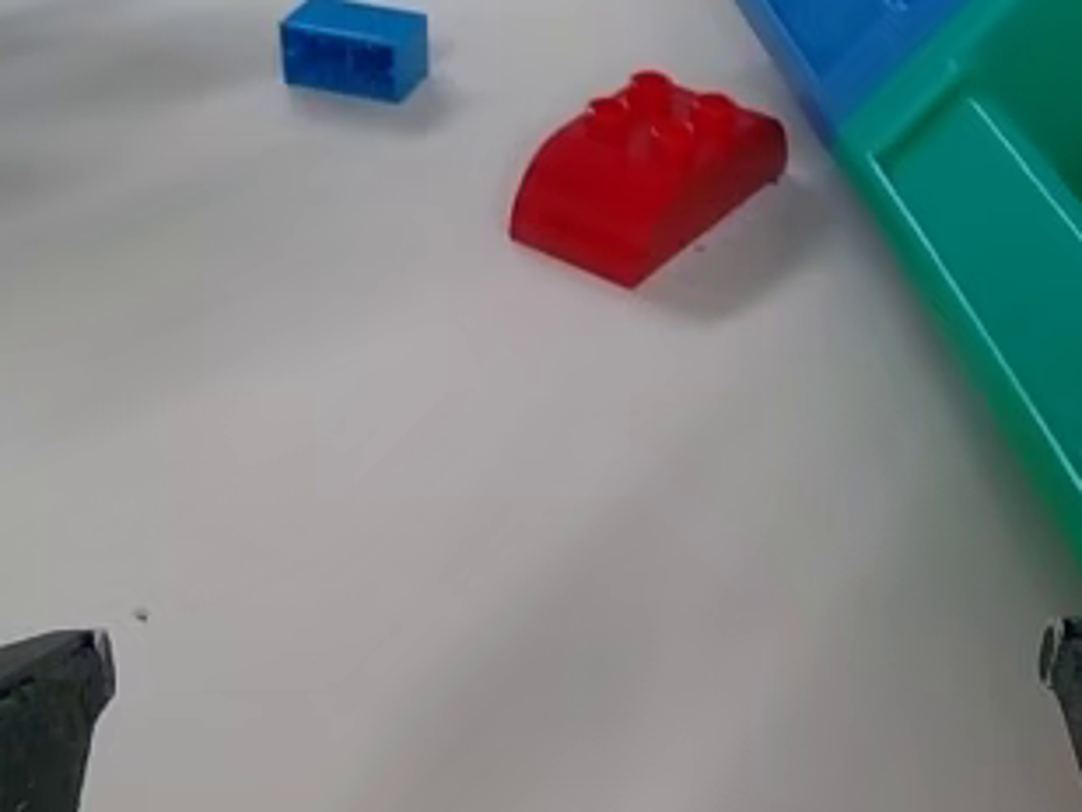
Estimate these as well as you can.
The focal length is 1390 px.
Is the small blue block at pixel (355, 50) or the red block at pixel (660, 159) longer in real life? the red block
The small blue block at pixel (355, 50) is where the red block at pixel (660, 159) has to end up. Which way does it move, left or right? left
